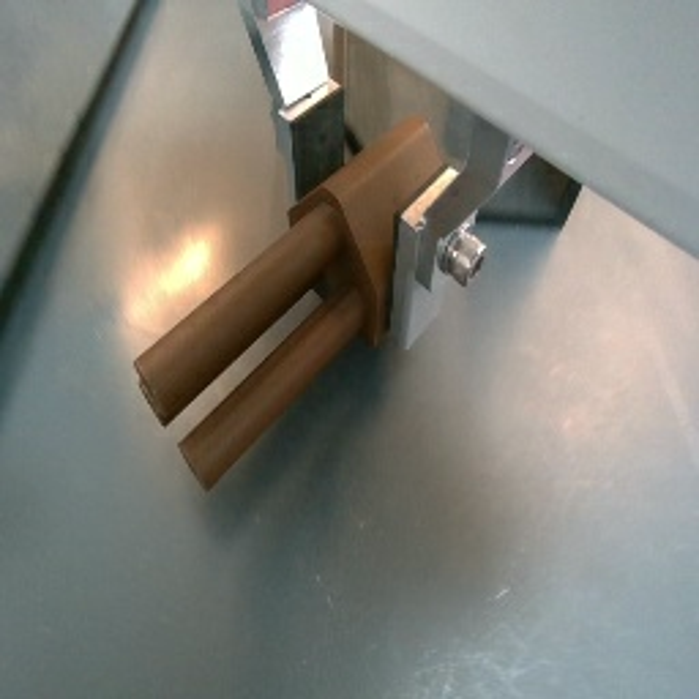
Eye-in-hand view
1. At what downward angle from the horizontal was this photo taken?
Approximately 55°
